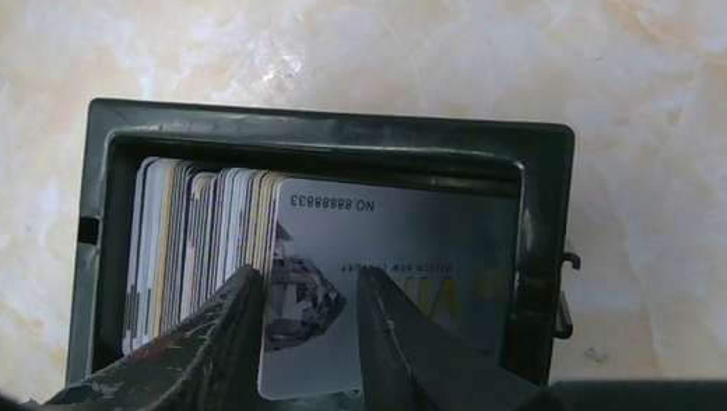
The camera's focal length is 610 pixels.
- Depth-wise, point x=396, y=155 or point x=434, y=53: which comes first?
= point x=396, y=155
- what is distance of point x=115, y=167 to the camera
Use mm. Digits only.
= 155
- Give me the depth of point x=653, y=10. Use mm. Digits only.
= 190
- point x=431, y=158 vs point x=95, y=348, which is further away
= point x=95, y=348
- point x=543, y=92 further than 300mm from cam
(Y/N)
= N.
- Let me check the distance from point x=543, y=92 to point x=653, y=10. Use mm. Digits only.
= 40
